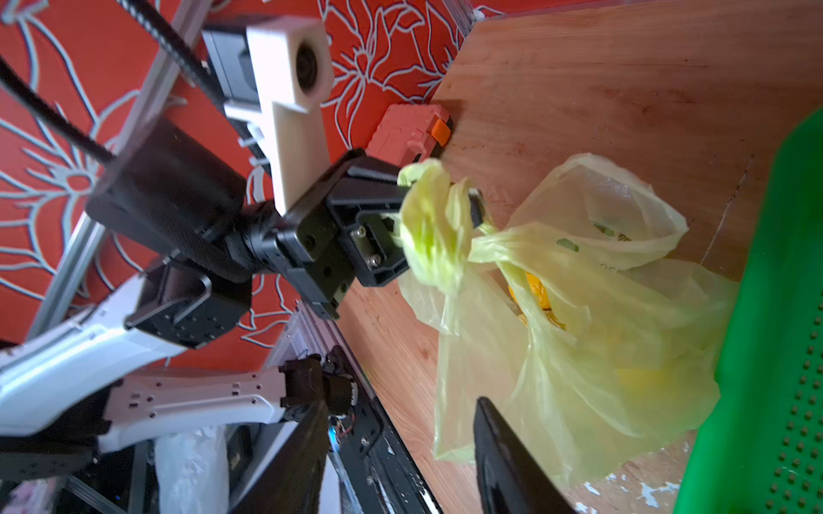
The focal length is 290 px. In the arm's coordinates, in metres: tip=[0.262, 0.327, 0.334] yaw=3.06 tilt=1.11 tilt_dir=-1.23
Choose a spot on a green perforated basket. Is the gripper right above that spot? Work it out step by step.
Green perforated basket: pixel (733, 479)
Going straight down, the gripper lands at: (593, 418)
Error right in the image ≈ 0.086 m
Error up in the image ≈ -0.033 m
Image right, in the arm's axes = (cos(yaw), sin(yaw)) = (cos(3.06), sin(3.06)) = (-0.997, 0.082)
Image up, in the arm's axes = (-sin(yaw), cos(yaw)) = (-0.082, -0.997)
Move = error right * image right + error up * image up = 0.086 * (-0.997, 0.082) + (-0.033) * (-0.082, -0.997) = (-0.083, 0.040) m
Goal = tip + move = (0.262, 0.327) + (-0.083, 0.040) = (0.179, 0.367) m
Distance to move = sqrt((-0.083)^2 + 0.040^2) = 0.092 m
Lined up (within 0.02 m)? 0.092 >= 0.02, so no
